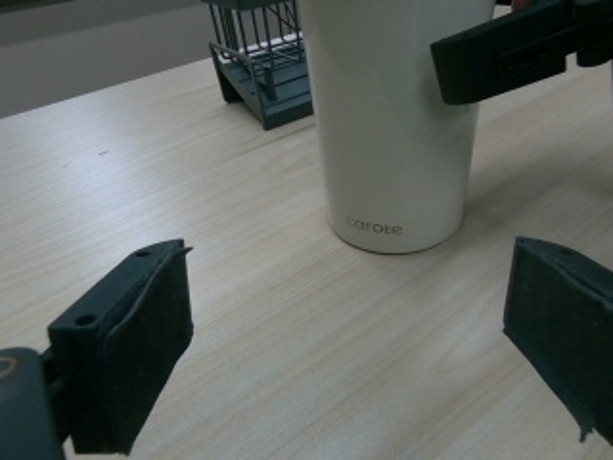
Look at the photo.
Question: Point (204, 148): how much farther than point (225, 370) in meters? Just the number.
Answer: 0.178

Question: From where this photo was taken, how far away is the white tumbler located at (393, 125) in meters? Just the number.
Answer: 0.182

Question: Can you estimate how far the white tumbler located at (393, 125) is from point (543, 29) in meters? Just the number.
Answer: 0.065

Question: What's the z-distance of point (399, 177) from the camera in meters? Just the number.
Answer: 0.198

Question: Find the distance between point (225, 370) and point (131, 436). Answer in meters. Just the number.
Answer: 0.108

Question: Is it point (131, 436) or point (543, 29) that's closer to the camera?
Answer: point (131, 436)

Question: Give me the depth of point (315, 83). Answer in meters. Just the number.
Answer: 0.195

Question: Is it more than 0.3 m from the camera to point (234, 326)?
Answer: no

